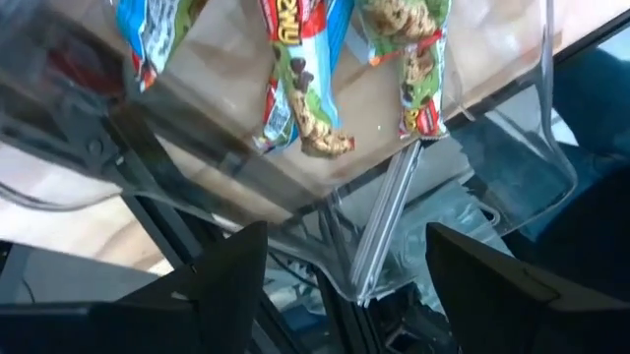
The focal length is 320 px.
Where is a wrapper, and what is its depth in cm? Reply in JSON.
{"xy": [293, 19], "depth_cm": 13.5}
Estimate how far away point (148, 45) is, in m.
0.135
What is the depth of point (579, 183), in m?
0.560
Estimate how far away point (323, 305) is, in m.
0.248
